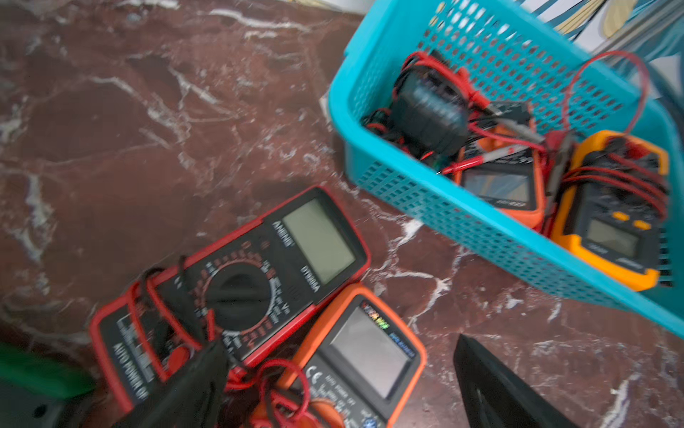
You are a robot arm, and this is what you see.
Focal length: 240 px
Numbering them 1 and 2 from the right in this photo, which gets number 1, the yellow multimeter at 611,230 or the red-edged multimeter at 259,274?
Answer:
The yellow multimeter.
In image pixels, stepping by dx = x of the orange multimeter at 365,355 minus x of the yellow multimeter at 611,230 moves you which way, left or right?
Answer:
Left.
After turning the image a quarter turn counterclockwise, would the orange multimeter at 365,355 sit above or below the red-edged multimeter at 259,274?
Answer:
Above.
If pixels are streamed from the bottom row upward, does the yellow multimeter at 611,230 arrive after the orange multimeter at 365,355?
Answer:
Yes.
